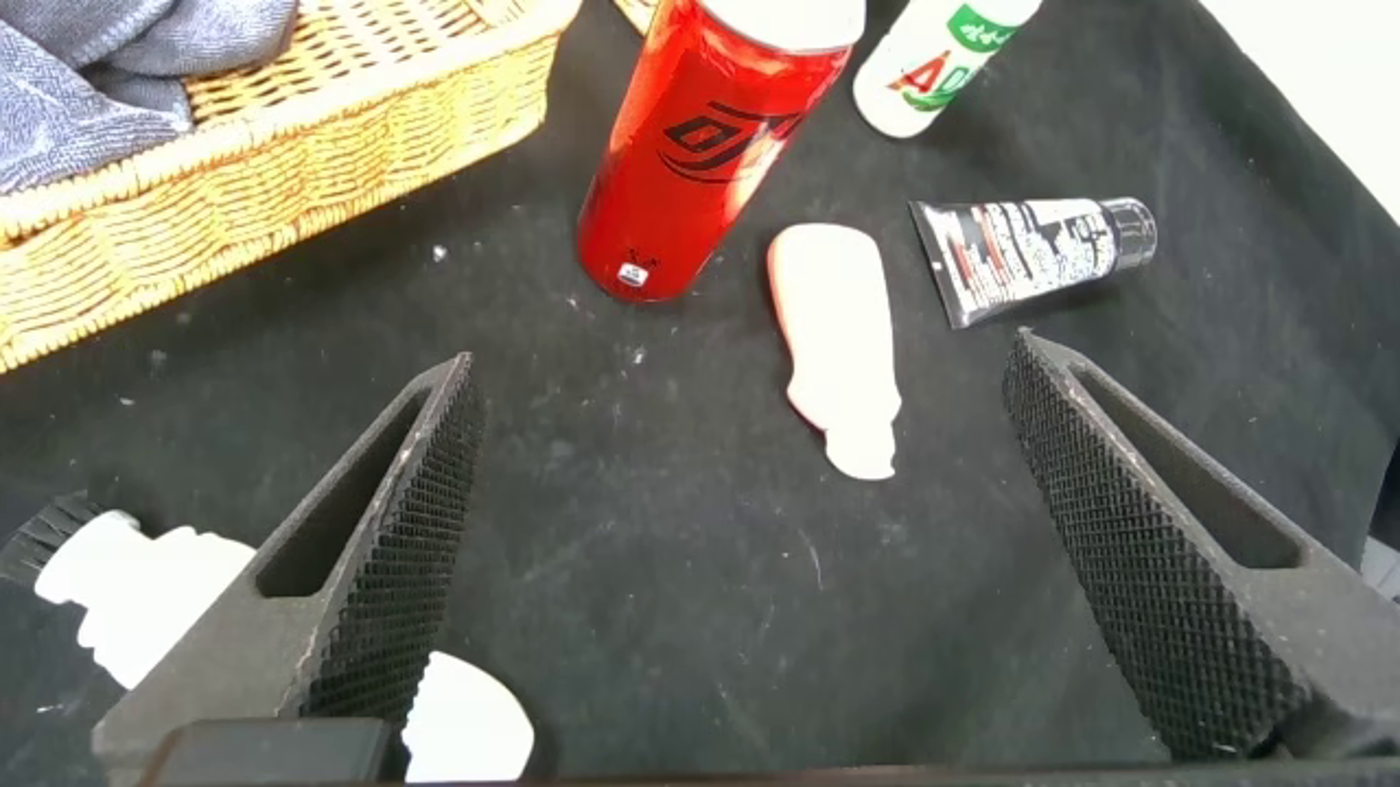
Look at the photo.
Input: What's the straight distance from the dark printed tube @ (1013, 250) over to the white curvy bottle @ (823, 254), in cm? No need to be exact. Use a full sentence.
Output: Taking depth into account, the dark printed tube @ (1013, 250) and the white curvy bottle @ (823, 254) are 13 cm apart.
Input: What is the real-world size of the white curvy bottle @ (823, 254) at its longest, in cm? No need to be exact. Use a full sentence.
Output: The span of the white curvy bottle @ (823, 254) along its longest direction is 12 cm.
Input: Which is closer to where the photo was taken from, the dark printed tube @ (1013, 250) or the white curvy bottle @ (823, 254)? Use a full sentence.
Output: From the camera's viewpoint, the closer of the dark printed tube @ (1013, 250) and the white curvy bottle @ (823, 254) is the white curvy bottle.
